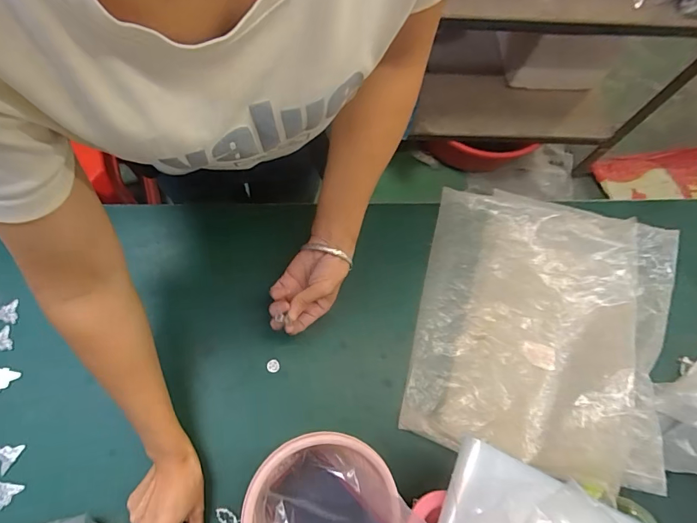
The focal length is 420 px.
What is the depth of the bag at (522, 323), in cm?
52.6
